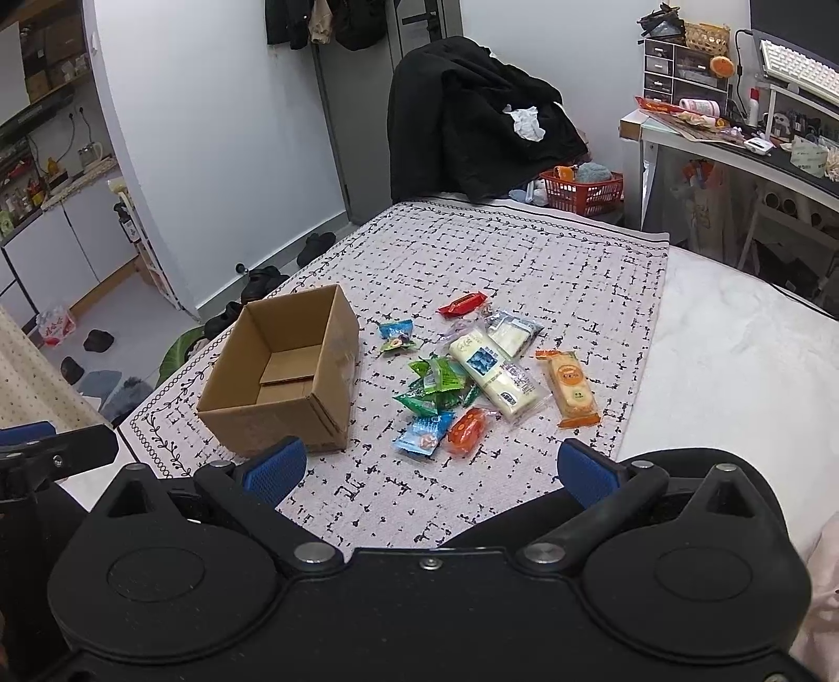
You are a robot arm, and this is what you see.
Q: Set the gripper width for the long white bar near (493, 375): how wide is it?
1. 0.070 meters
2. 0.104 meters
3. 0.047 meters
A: 3.
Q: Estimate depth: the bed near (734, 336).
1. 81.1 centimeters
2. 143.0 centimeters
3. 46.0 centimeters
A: 3.
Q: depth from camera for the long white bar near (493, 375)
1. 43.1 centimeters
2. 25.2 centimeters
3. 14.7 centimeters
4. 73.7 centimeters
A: 1.
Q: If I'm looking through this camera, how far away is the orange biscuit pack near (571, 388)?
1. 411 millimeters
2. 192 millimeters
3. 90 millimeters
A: 1.
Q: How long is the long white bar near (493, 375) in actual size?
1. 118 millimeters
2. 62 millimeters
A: 1.
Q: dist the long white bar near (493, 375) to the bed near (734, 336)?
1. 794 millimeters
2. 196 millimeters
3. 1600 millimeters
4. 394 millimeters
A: 4.
